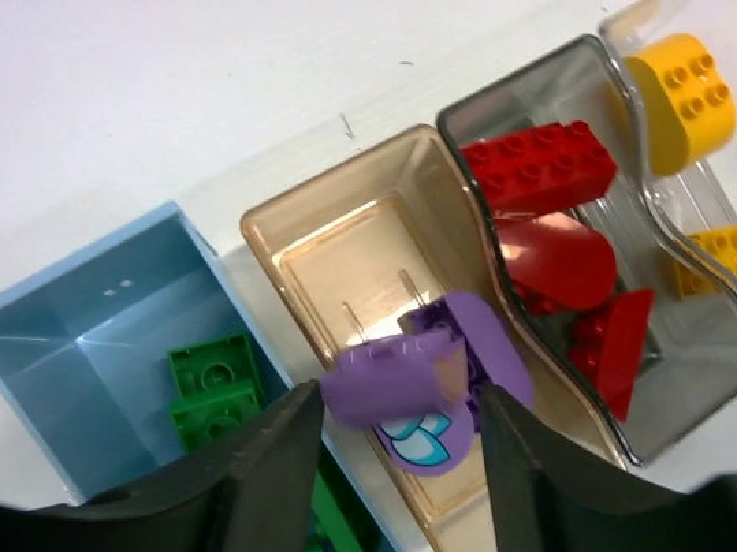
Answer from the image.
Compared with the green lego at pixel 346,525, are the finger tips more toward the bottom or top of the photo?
Top.
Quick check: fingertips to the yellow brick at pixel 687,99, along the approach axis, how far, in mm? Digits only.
160
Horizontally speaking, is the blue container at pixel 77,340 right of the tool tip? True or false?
False.
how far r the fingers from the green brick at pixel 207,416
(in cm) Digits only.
9.5
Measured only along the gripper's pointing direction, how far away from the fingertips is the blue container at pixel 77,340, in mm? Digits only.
60
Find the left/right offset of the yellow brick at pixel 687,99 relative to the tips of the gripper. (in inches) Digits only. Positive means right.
+5.2
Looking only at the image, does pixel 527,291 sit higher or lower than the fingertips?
Higher.
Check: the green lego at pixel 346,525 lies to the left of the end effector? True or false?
True.
